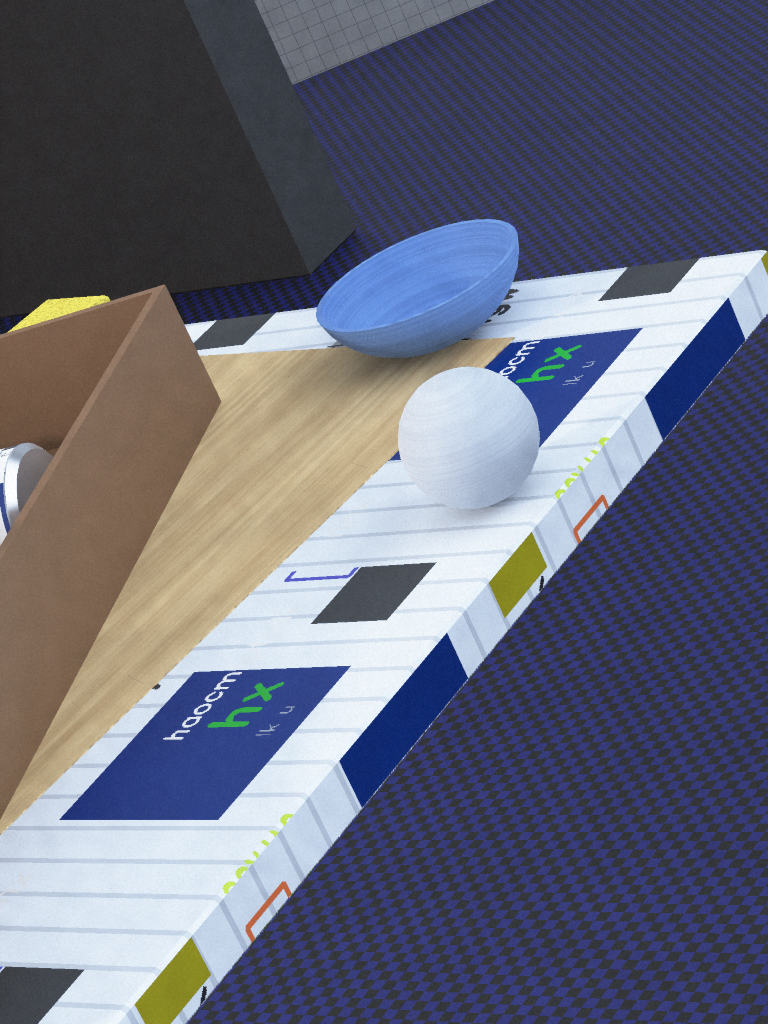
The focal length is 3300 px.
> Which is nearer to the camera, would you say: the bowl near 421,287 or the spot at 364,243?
the bowl near 421,287
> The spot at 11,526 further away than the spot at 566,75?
No.
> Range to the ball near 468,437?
5.0 feet.
